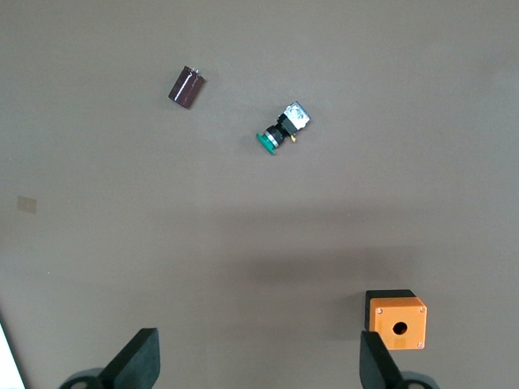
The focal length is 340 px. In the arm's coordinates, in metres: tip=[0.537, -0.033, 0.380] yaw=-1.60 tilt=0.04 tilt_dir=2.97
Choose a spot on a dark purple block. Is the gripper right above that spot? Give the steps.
Dark purple block: pixel (189, 83)
Spot straight below the gripper: (277, 214)
Gap right in the picture ~ -0.120 m
Gap up in the picture ~ 0.195 m
Picture right, in the arm's axes = (cos(yaw), sin(yaw)) = (cos(-1.60), sin(-1.60)) = (-0.029, -1.000)
Picture up, in the arm's axes = (-sin(yaw), cos(yaw)) = (1.000, -0.029)
Move = gap right * picture right + gap up * picture up = -0.120 * (-0.029, -1.000) + 0.195 * (1.000, -0.029) = (0.198, 0.114) m
Goal = tip + move = (0.537, -0.033) + (0.198, 0.114) = (0.735, 0.081) m
Length of the move = sqrt(0.198**2 + 0.114**2) = 0.228 m
Lined up (within 0.02 m)? 0.228 >= 0.02, so no
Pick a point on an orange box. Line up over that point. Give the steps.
Orange box: pixel (395, 314)
Spot straight below the gripper: (277, 214)
Gap right in the picture ~ 0.174 m
Gap up in the picture ~ -0.146 m
Picture right, in the arm's axes = (cos(yaw), sin(yaw)) = (cos(-1.60), sin(-1.60)) = (-0.029, -1.000)
Picture up, in the arm's axes = (-sin(yaw), cos(yaw)) = (1.000, -0.029)
Move = gap right * picture right + gap up * picture up = 0.174 * (-0.029, -1.000) + (-0.146) * (1.000, -0.029) = (-0.151, -0.170) m
Goal = tip + move = (0.537, -0.033) + (-0.151, -0.170) = (0.386, -0.203) m
Length of the move = sqrt((-0.151)**2 + (-0.170)**2) = 0.227 m
Lined up before the move (within 0.02 m)? 0.227 >= 0.02, so no
